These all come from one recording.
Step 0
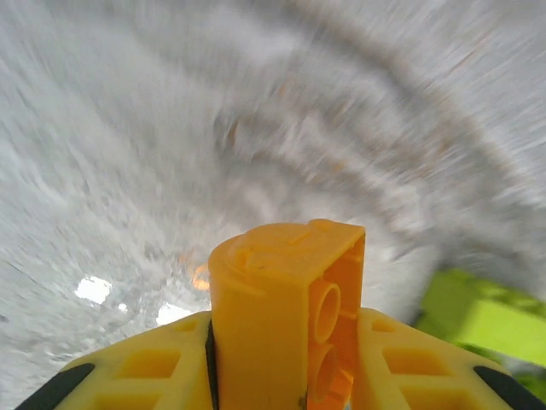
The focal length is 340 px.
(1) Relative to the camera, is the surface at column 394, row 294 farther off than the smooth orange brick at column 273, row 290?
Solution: Yep
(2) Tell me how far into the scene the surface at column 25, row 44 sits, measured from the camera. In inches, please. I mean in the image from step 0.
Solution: 4.6
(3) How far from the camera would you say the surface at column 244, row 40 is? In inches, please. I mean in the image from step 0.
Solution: 5.0
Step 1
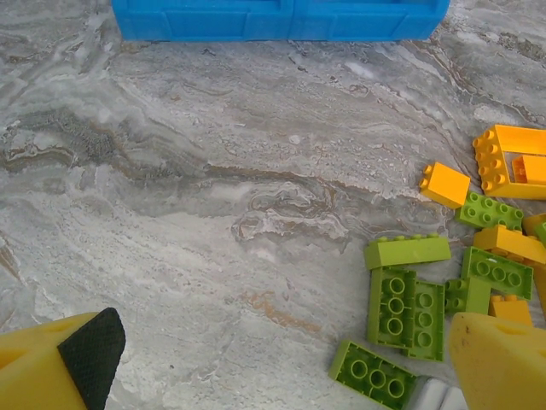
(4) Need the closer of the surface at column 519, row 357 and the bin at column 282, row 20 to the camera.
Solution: surface at column 519, row 357
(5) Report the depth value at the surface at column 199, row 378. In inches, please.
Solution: 10.1
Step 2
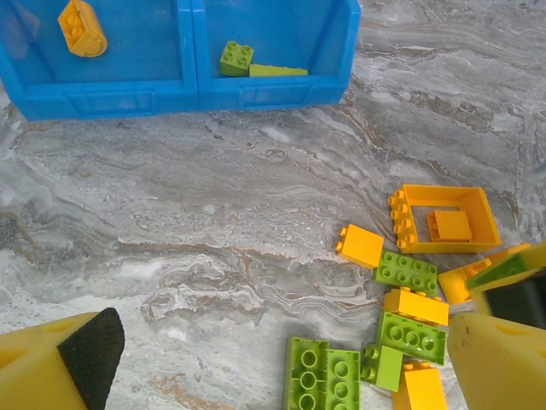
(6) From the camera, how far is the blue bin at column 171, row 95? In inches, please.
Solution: 12.0
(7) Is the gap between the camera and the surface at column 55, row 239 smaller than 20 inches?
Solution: Yep
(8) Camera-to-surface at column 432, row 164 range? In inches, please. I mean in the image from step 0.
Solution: 5.8
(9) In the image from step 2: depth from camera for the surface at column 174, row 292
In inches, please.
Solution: 11.5
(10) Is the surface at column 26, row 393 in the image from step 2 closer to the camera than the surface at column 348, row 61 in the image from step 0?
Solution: Yep
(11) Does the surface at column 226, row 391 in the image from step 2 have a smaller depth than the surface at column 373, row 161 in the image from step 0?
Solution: Nope
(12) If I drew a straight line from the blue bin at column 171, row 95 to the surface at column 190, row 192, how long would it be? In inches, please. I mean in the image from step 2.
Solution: 3.6
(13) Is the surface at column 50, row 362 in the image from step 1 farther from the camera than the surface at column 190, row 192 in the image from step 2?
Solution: Nope
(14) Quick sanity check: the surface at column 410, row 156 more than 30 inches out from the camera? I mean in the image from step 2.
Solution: Nope
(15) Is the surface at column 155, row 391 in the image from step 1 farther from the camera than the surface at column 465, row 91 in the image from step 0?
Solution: Yep
